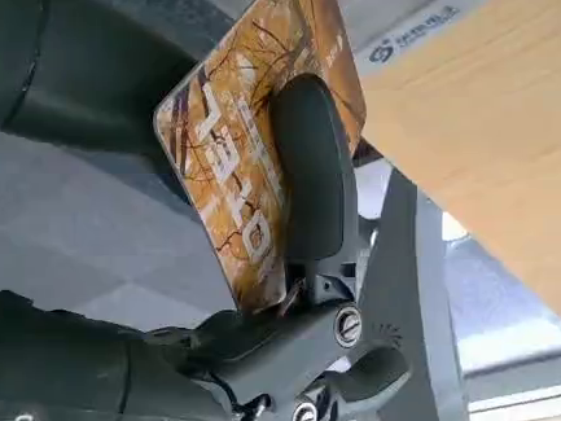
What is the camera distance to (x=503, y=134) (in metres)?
0.30

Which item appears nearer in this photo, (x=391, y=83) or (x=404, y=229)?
(x=391, y=83)

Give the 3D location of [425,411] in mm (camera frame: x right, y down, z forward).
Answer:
(308, 426, 1166)

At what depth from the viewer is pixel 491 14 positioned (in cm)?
23.3

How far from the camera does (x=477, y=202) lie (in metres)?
0.35

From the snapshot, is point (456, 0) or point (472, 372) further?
point (472, 372)

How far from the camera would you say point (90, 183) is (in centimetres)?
161.8

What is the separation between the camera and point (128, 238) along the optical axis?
6.233 feet

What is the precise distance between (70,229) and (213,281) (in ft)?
1.93

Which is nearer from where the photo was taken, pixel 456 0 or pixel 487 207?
pixel 456 0

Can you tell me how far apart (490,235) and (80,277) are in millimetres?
1966

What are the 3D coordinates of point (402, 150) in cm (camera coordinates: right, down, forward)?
(6.8, -3.3, 30.9)

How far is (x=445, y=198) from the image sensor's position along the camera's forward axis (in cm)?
35.0

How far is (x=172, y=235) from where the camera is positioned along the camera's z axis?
1.89m

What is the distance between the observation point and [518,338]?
294.3cm

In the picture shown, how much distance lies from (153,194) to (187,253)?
37.8 cm

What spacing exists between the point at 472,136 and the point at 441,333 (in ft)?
3.70

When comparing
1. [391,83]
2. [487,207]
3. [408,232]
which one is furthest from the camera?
[408,232]

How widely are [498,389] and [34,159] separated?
3.03 metres

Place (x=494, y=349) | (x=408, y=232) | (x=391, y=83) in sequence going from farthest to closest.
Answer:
(x=494, y=349), (x=408, y=232), (x=391, y=83)

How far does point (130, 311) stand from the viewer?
2.41 m

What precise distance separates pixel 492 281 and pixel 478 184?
7.064 feet

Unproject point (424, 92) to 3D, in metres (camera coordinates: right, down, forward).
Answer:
(0.070, -0.057, 0.270)
